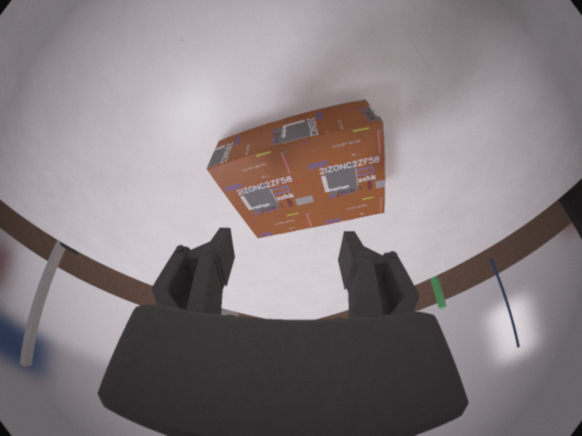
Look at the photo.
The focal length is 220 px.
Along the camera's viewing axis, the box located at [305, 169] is 0.154 m out.
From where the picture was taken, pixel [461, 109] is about 0.143 m away.
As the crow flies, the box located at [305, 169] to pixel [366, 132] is 0.050 m.
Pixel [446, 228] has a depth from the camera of 0.287 m.
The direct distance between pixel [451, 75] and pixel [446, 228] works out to 0.241 m.
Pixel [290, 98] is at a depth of 0.151 m.
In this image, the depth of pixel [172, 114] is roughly 0.153 m.
